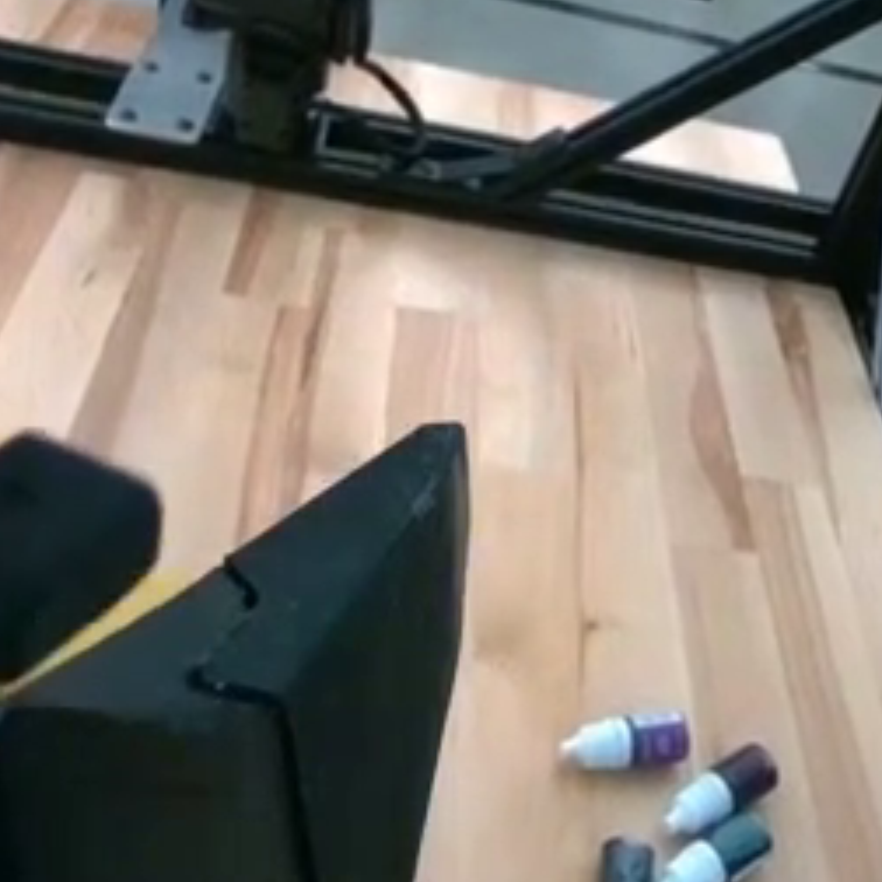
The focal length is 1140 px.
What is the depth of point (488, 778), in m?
0.41
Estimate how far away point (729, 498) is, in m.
0.55
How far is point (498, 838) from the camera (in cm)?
39.5
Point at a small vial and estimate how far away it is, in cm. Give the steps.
Location: (733, 782)
Endpoints: (669, 830), (771, 756)
Size in pixels = √((771 − 669)² + (830 − 756)²) = 126 px
Physical size ≈ 4.8 cm
Depth = focal length × physical size ÷ size in pixels = 1140 × 4.8 ÷ 126 = 43.4 cm
